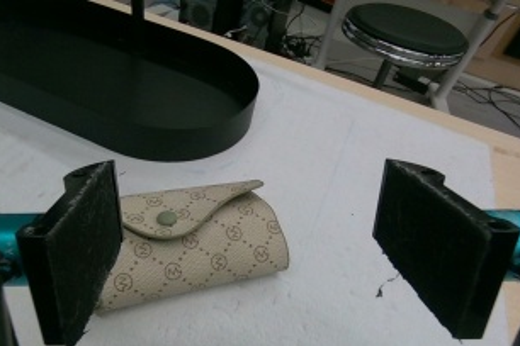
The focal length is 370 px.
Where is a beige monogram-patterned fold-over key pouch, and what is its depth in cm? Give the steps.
Position in the image: (204, 241)
Edge pixels: (172, 191), (194, 288)
Span in the image = √((194 − 172)² + (288 − 191)²) = 99 px
Real span ≈ 5.5 cm
Distance = focal length × real span / span in the image = 370 × 5.5 / 99 = 20.6 cm
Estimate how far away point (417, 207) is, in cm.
9.3
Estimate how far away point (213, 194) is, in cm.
20.7
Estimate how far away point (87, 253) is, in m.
0.085
